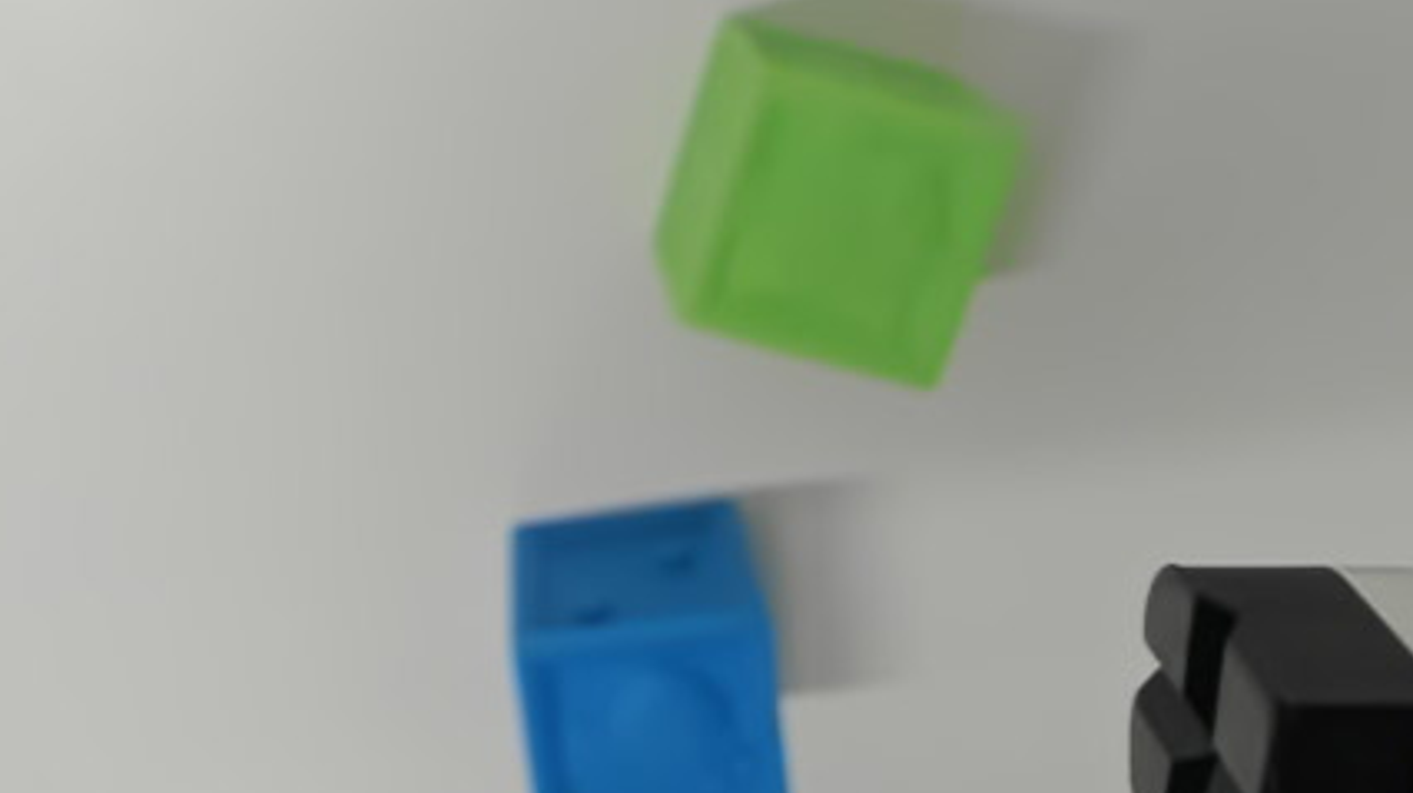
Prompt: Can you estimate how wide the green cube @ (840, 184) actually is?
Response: about 0.067 meters

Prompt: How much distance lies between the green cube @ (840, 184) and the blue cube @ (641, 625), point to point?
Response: about 0.102 meters

